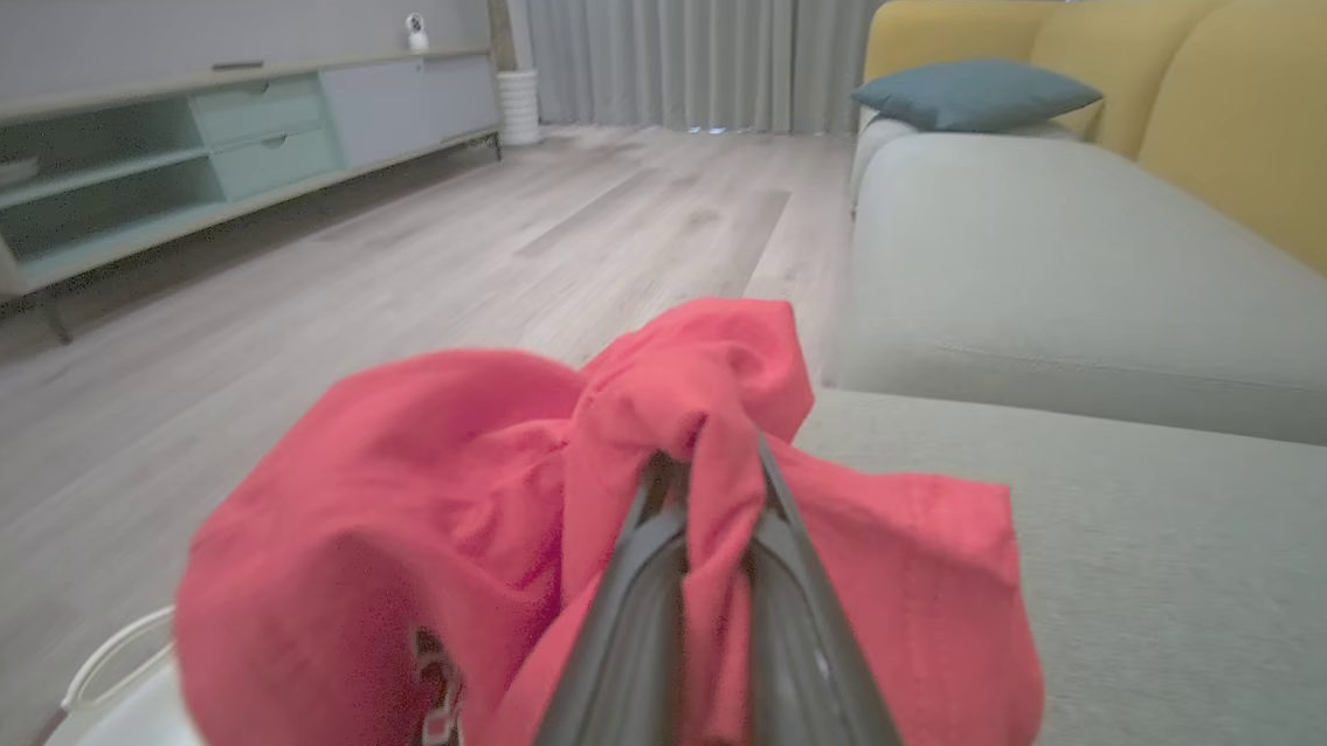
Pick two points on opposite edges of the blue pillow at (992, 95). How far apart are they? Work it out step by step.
Real size ≈ 64.3 cm
Edges: (854, 95), (1101, 95)
Size in pixels = 1101 − 854 = 247 px
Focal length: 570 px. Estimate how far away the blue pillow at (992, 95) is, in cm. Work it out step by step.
Depth = focal length × real size / size in pixels = 570 × 64.3 / 247 = 148.4 cm
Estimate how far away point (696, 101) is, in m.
3.520
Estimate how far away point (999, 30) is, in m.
2.249
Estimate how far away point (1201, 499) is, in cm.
30.4
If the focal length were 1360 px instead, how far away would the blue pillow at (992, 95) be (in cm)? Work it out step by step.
Depth = focal length × real size / size in pixels = 1360 × 64.3 / 247 = 354.0 cm
